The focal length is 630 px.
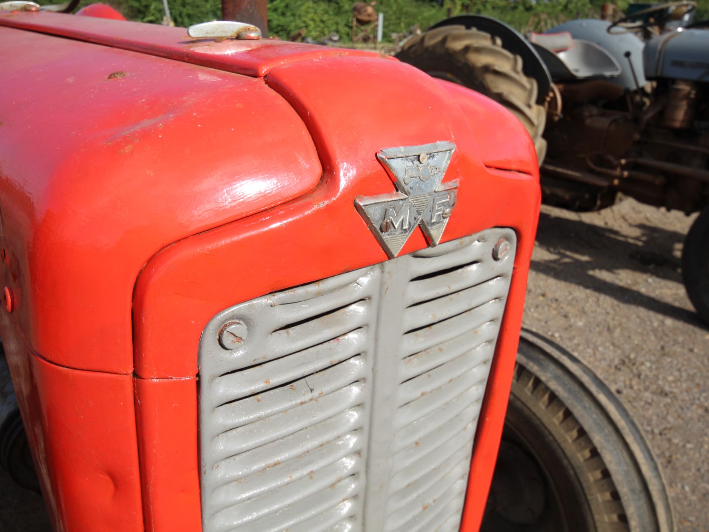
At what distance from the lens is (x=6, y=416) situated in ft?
3.82

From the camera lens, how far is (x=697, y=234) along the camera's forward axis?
11.3 ft

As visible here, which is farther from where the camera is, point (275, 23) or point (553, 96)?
point (275, 23)

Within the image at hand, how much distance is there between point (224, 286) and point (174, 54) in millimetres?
544

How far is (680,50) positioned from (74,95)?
12.9 ft

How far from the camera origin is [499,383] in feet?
4.36

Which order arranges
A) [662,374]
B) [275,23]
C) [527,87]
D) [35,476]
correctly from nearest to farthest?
1. [35,476]
2. [662,374]
3. [527,87]
4. [275,23]

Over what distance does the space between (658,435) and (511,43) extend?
2630mm

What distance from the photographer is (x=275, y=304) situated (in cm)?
86

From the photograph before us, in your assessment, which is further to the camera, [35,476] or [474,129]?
[35,476]

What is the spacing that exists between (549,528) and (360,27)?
1579 centimetres

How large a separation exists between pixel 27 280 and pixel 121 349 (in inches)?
5.6

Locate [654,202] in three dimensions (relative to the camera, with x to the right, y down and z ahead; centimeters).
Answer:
(194, -41, 408)

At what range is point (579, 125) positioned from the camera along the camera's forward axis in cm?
428

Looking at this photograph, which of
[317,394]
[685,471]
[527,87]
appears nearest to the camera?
[317,394]

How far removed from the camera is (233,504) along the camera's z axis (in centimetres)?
97

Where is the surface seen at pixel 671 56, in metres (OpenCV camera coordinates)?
(1.95, -1.29, 3.90)

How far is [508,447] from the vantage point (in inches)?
66.1

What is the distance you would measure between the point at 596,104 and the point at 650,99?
0.37 metres

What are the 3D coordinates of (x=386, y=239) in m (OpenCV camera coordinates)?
(0.05, -0.04, 0.90)

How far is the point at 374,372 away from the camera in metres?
1.02

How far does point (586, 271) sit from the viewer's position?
409 centimetres

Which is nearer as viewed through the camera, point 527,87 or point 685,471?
point 685,471
